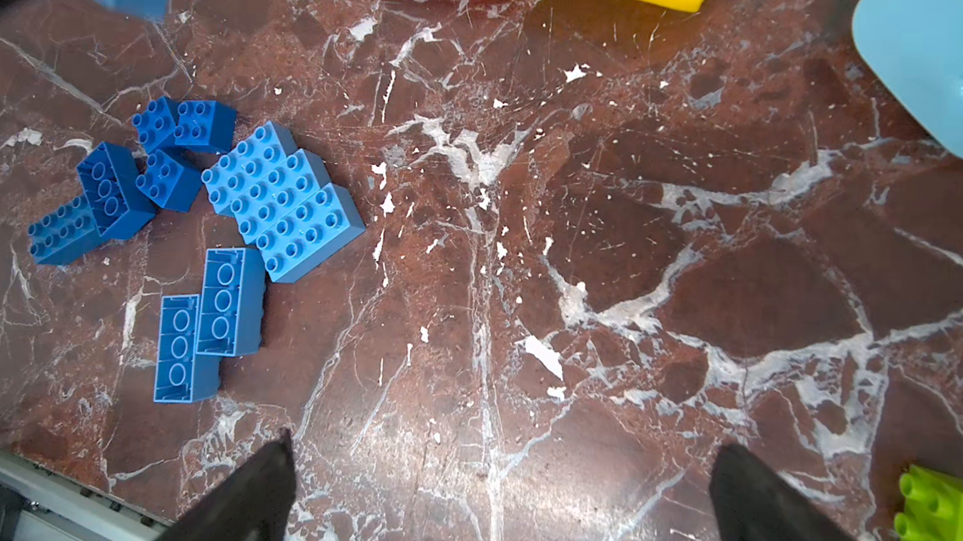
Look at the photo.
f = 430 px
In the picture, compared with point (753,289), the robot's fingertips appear lower.
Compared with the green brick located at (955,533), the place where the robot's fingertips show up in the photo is higher.
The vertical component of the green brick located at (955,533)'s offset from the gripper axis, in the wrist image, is 3.5 inches down.
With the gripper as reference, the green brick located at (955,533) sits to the right.
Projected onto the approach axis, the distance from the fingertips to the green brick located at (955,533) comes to 1.3 inches.
